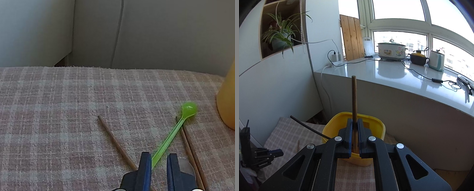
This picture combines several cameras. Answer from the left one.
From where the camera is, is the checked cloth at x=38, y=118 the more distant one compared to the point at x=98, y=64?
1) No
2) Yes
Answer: 1)
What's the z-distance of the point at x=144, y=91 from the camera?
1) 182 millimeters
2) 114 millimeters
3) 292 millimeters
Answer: 3)
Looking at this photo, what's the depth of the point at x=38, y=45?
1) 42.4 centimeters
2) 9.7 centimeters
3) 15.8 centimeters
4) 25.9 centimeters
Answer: 1)
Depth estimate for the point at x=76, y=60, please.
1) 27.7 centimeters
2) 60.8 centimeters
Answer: 2)
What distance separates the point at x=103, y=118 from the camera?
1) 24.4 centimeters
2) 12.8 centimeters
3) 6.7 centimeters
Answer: 1)
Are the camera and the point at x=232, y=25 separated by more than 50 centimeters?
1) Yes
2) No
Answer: 2)
